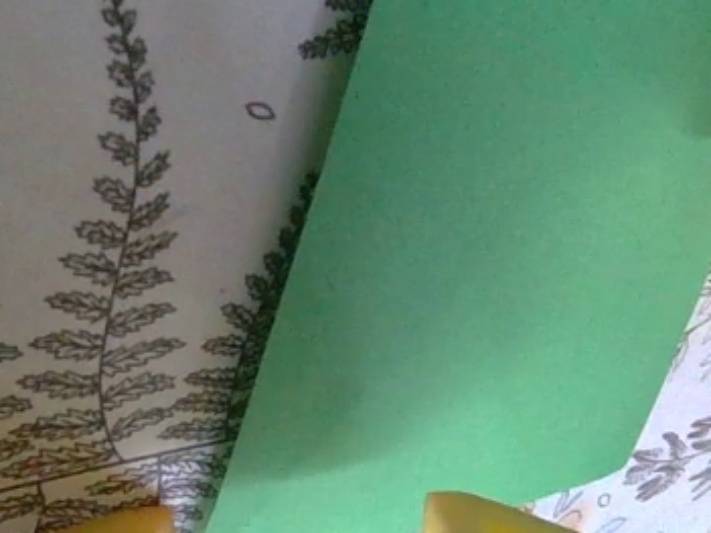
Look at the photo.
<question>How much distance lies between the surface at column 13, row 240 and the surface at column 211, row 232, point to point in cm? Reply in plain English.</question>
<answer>Roughly 1.9 centimeters.</answer>
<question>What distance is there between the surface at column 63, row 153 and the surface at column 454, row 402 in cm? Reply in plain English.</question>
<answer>Roughly 7.0 centimeters.</answer>
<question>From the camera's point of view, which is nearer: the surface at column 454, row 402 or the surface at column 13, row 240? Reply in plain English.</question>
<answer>The surface at column 13, row 240 is closer.</answer>
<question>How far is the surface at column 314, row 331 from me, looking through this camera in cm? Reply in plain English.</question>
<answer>Estimated at 9.0 centimeters.</answer>
